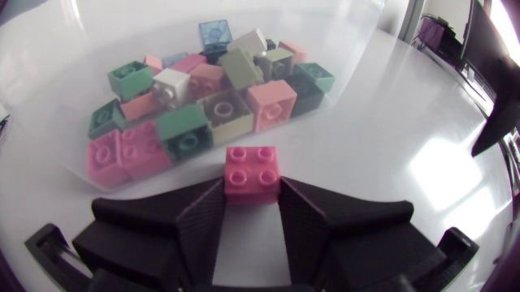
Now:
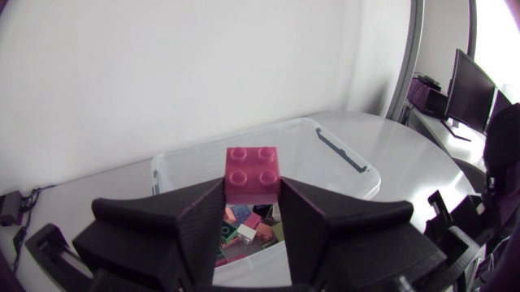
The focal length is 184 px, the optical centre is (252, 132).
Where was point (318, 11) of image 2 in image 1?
out of view
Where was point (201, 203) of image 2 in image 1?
on the gripper
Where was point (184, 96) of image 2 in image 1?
out of view
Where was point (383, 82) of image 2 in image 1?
[392, 12]
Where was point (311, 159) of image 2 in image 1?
out of view
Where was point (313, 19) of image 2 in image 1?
out of view
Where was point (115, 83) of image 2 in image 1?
out of view
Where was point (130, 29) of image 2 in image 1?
out of view
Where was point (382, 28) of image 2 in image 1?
out of view
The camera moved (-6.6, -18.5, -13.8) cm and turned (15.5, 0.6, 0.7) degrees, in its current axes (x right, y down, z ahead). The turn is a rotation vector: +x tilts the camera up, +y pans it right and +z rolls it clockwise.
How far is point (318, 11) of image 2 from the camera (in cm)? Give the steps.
In image 1: out of view, so can't triangulate
Depth ≈ 50.8 cm
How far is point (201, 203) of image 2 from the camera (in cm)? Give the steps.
In image 1: it moves with the camera, so can't triangulate
Depth ≈ 6.2 cm
